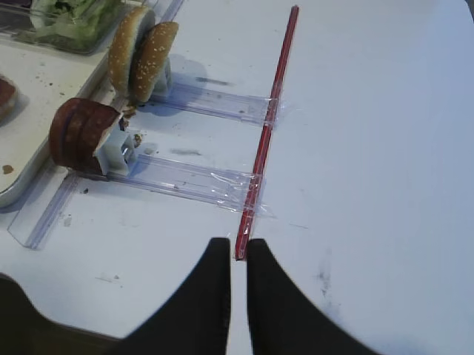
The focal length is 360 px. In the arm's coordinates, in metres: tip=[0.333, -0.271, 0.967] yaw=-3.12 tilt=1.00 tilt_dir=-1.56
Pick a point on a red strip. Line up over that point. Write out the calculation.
Red strip: at (266, 126)
Where the gripper would land: (232, 353)
Offset right in the image ≈ 0.036 m
Offset up in the image ≈ 0.219 m
Image right, in the arm's axes = (cos(yaw), sin(yaw)) = (cos(-3.12), sin(-3.12)) = (-1.000, -0.022)
Image up, in the arm's axes = (-sin(yaw), cos(yaw)) = (0.022, -1.000)
Move = offset right × image right + offset up × image up = 0.036 × (-1.000, -0.022) + 0.219 × (0.022, -1.000) = (-0.031, -0.220) m
Target = tip + move = (0.333, -0.271) + (-0.031, -0.220) = (0.302, -0.491) m
Distance to move = √((-0.031)² + (-0.220)²) = 0.222 m
Lined up before moving (within 0.02 m)? 0.222 ≥ 0.02, so no
